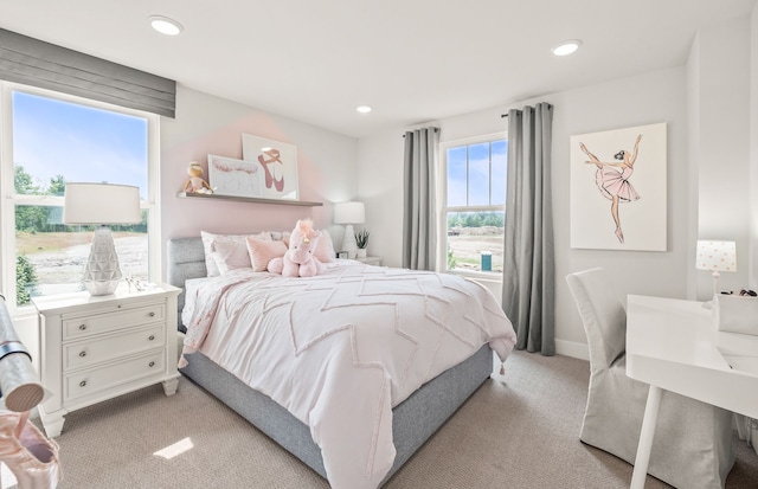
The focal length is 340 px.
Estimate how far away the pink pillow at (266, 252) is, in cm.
293.6
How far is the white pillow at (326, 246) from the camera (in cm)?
332.4
